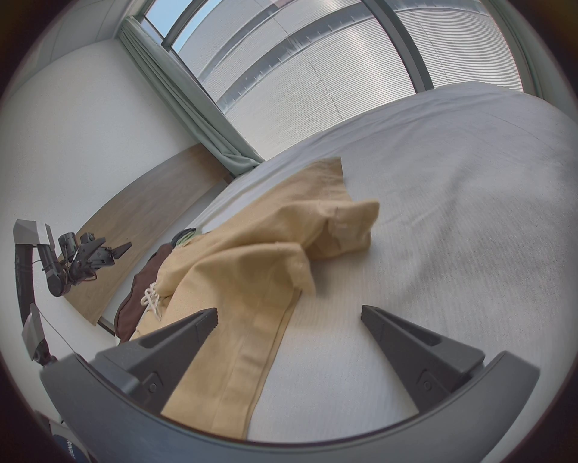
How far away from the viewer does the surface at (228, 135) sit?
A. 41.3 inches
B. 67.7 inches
A.
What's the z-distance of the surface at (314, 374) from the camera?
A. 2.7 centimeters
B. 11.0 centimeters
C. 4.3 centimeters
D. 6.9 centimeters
D.
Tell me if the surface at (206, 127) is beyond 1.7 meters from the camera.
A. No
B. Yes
A.
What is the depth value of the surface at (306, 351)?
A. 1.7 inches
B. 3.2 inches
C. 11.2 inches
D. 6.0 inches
B.
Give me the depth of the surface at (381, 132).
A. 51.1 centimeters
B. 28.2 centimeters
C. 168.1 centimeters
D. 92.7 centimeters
B.
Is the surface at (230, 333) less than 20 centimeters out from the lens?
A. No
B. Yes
B.
